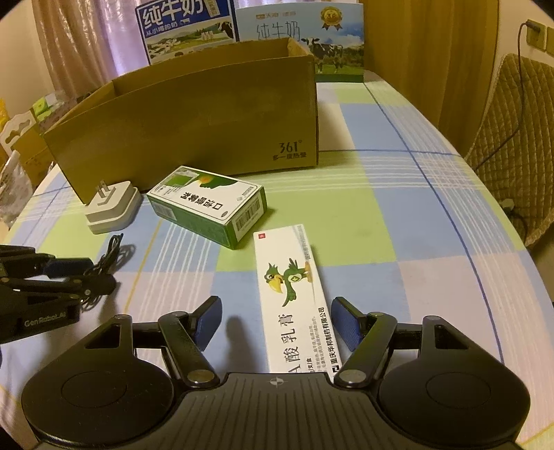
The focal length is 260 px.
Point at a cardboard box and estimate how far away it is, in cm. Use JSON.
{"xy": [216, 207], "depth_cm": 21.2}
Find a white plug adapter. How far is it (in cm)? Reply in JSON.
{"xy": [114, 205], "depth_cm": 24.2}
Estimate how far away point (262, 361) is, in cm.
15.3
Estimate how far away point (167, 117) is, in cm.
22.3
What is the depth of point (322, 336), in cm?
11.9
